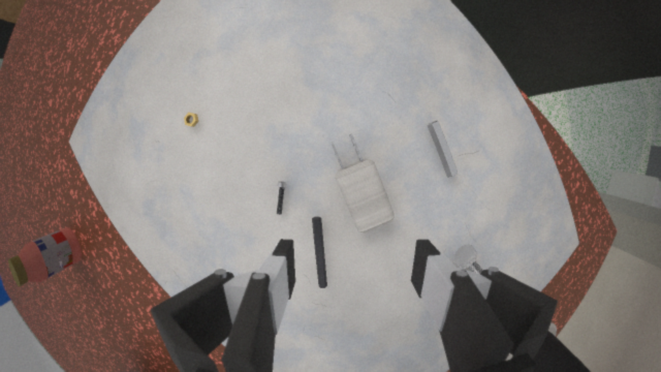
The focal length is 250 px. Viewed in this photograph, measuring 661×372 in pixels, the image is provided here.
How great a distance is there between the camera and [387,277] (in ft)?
0.581

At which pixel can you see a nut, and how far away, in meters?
[188, 119], 0.156 meters

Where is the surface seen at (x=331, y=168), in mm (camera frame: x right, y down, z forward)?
(0, -11, 164)

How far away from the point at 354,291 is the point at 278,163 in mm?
112

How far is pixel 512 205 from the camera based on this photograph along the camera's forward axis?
0.552 feet

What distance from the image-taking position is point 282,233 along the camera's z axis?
17.1 cm

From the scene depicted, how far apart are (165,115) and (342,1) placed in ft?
0.517

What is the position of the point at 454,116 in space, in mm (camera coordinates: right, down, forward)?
(89, -50, 158)

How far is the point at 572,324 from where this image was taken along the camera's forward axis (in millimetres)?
249

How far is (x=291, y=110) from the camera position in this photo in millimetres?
158

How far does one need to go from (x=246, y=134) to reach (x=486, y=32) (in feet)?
1.991

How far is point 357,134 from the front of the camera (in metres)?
0.160

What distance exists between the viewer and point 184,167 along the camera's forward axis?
0.537 feet

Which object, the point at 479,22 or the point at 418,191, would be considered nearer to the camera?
the point at 418,191

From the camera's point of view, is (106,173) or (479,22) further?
(479,22)

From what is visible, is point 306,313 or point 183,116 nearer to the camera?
point 183,116

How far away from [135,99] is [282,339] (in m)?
0.243

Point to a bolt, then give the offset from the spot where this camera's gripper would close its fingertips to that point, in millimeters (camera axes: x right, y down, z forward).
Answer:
[281,196], offset (-45, -32, 42)

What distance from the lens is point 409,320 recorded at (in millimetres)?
184
